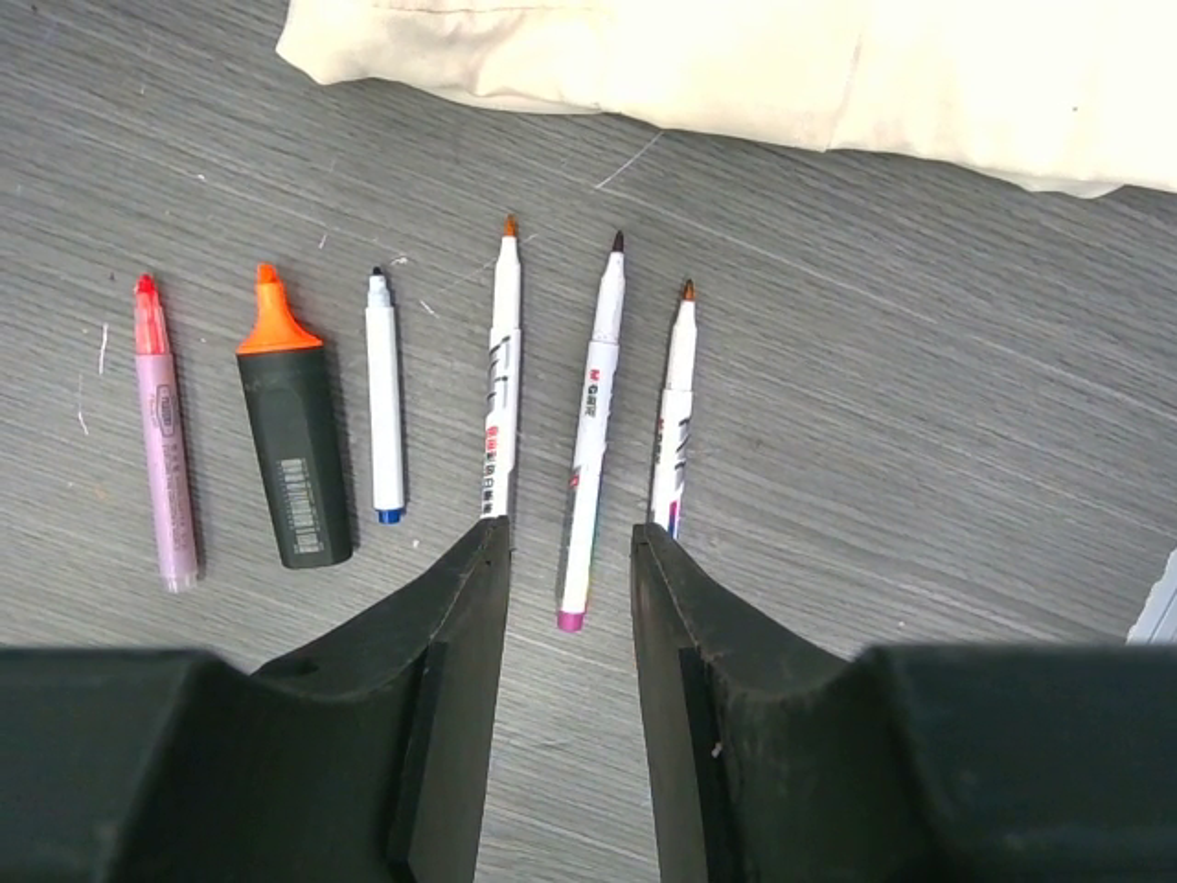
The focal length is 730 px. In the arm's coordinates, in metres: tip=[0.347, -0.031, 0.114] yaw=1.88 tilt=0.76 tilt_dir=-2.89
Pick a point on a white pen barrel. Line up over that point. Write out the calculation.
White pen barrel: pixel (381, 317)
Where the gripper would land: (556, 468)
Offset right in the picture: about -0.056 m
Offset up in the picture: about 0.051 m
Picture right, in the arm's axes = (cos(yaw), sin(yaw)) = (cos(1.88), sin(1.88)) = (-0.304, 0.953)
Picture up, in the arm's axes = (-sin(yaw), cos(yaw)) = (-0.953, -0.304)
Move = offset right * picture right + offset up * picture up = -0.056 * (-0.304, 0.953) + 0.051 * (-0.953, -0.304) = (-0.032, -0.069) m
Goal = tip + move = (0.347, -0.031) + (-0.032, -0.069) = (0.315, -0.100) m
Length of the move = sqrt((-0.032)^2 + (-0.069)^2) = 0.076 m
Lined up to begin with (within 0.02 m)? 0.076 >= 0.02, so no
